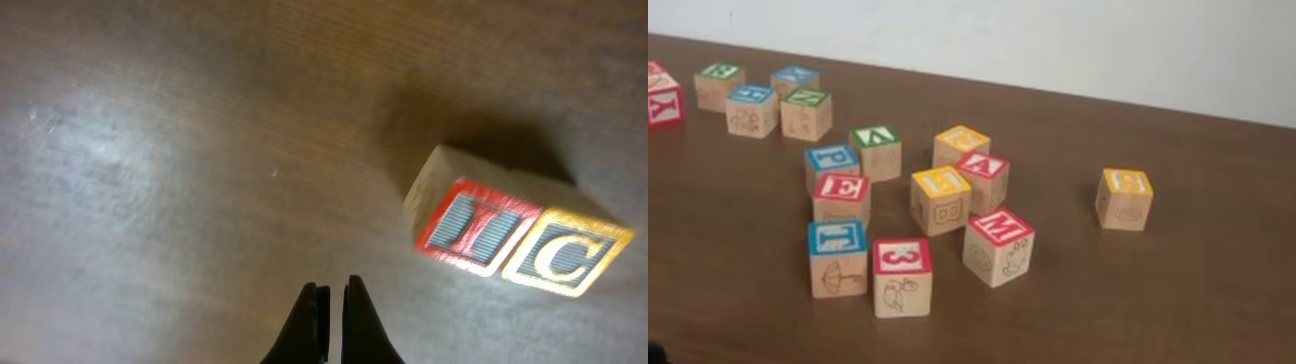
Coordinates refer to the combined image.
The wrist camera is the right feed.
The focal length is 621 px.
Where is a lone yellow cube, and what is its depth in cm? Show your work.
Pixel: (1123, 197)
Edges: (1121, 228), (1127, 170)
Span in pixels = √((1127 − 1121)² + (228 − 170)²) = 58 px
Actual span ≈ 4.1 cm
Distance = focal length × actual span / span in pixels = 621 × 4.1 / 58 = 43.9 cm
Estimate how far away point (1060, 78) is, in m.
0.62
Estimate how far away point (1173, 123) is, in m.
0.59
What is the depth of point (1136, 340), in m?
0.34
